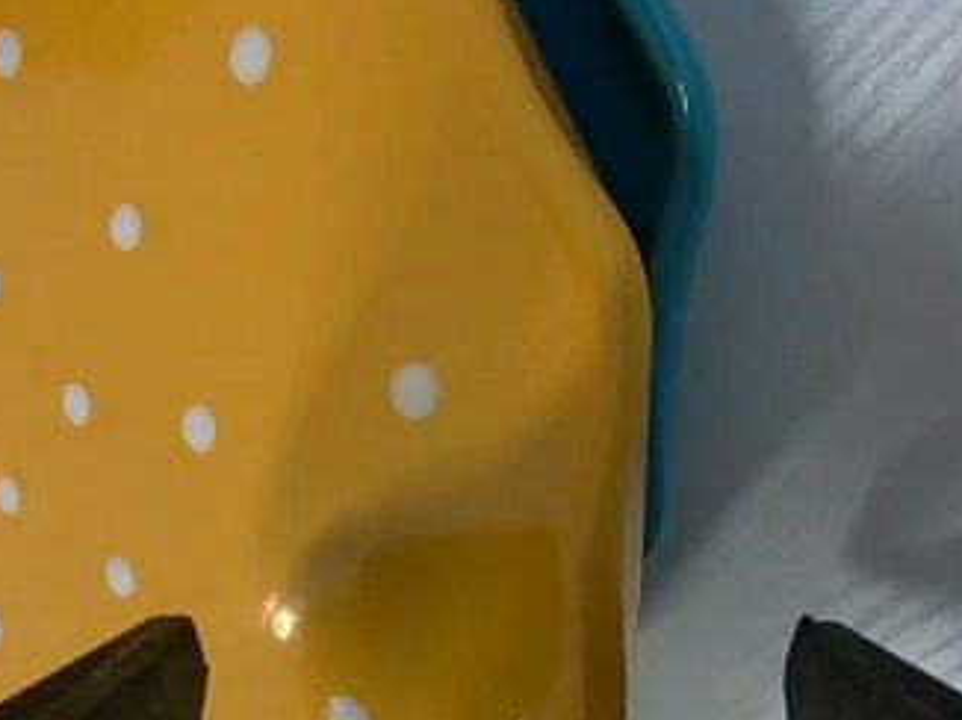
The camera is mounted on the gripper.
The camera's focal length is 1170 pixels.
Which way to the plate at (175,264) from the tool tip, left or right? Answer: left
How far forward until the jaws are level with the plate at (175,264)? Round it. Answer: 5cm
